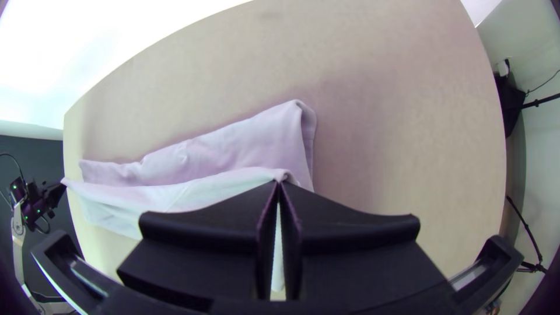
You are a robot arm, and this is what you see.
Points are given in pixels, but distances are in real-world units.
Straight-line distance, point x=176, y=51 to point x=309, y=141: 0.24 m.
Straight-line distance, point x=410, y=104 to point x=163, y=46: 0.37 m.
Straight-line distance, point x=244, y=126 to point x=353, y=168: 0.12 m.
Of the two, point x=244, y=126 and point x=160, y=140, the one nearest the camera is point x=244, y=126.
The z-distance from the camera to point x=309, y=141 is 0.20 m.
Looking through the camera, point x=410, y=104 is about 0.18 m away.
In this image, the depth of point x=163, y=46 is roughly 0.27 m.
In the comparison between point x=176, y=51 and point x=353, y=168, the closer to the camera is point x=353, y=168.
